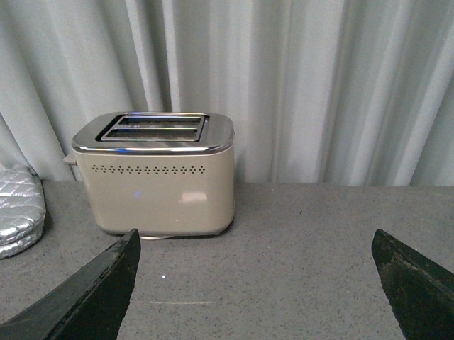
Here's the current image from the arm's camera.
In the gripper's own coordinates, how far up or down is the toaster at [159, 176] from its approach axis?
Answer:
14.4 cm down
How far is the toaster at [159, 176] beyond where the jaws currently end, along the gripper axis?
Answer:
approximately 28.3 cm
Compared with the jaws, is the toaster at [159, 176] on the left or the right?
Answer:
left
